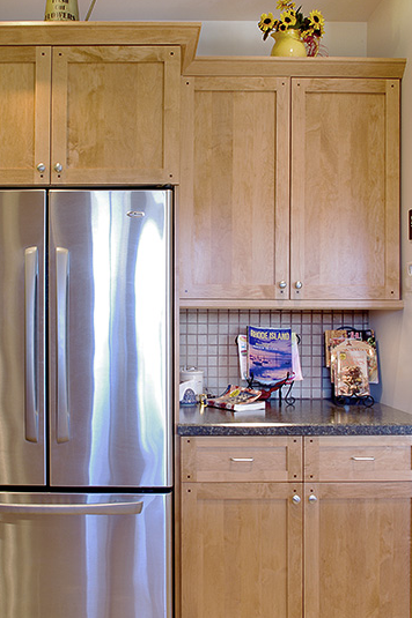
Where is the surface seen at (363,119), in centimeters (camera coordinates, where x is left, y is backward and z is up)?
(-66, -260, 79)

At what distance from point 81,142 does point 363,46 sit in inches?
62.7

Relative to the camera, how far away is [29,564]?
2.15m

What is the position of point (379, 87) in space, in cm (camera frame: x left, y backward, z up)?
(-72, -260, 93)

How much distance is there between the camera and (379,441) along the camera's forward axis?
2276mm

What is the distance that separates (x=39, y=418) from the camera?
217cm

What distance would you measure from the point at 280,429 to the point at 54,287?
973mm

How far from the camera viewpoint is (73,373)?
7.14 ft

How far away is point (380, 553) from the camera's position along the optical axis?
2258 mm

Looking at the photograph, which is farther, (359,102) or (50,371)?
(359,102)

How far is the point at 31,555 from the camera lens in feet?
7.06

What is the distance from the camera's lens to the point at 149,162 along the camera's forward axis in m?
2.27

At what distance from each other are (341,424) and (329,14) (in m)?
1.96

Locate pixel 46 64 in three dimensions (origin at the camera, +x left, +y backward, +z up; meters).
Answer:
(0.59, -2.28, 0.91)

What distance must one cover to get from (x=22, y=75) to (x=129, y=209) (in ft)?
2.17

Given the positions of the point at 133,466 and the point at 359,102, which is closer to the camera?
the point at 133,466

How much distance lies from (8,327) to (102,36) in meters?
1.13

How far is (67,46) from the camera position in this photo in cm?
228

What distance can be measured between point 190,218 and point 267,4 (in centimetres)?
112

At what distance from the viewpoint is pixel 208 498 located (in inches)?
88.5
